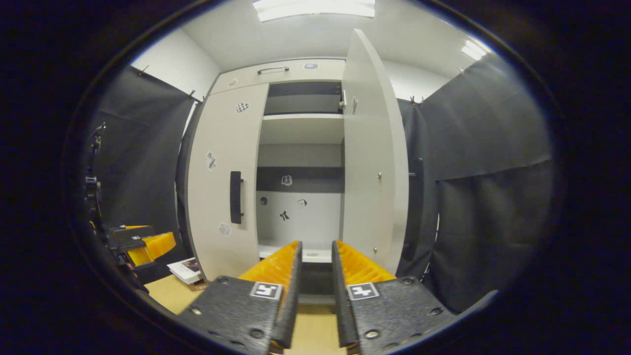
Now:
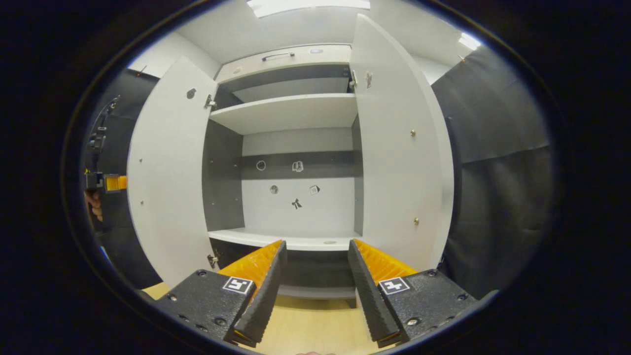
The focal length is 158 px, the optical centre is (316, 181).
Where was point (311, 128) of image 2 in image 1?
[301, 143]
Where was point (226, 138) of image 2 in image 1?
hidden
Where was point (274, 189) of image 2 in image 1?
[264, 200]
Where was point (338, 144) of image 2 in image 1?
[327, 160]
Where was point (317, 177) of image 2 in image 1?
[305, 191]
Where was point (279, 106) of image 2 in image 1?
[269, 124]
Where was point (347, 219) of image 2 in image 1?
[332, 232]
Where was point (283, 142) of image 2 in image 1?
[274, 156]
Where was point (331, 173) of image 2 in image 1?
[318, 188]
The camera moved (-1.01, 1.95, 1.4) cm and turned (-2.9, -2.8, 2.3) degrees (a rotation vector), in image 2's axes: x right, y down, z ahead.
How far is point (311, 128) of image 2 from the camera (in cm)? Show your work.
Match in image 1: (301, 143)
Lens distortion: too large to triangulate
Estimated depth: about 34.1 cm
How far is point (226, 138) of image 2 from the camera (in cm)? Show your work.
Match in image 1: hidden, so can't triangulate
Estimated depth: about 30.3 cm
